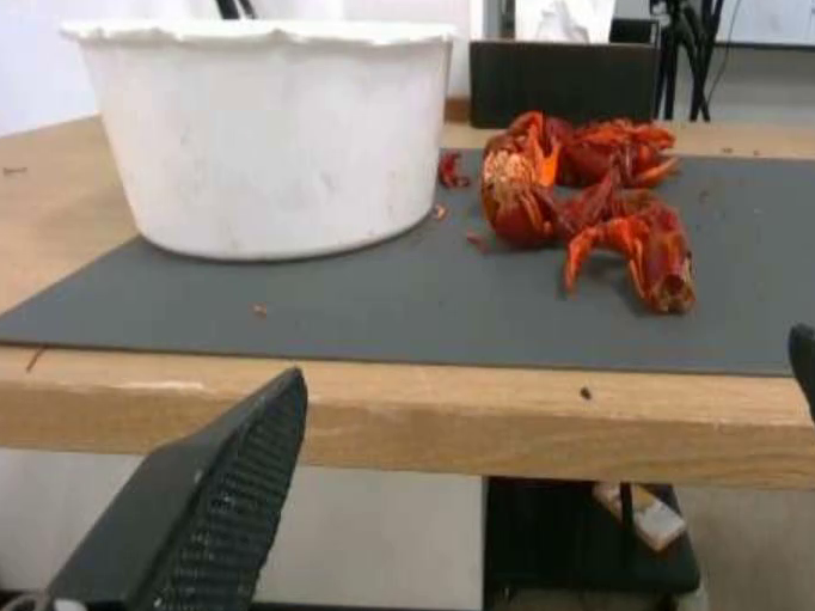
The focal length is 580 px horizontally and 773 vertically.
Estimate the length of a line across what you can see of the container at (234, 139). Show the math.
Real span ≈ 18.0 cm
Opposite edges: (109, 139), (439, 139)
Span in the image = 439 - 109 = 330 px
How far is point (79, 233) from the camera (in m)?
0.352
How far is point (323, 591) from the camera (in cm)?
110.5
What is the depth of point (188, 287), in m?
0.288
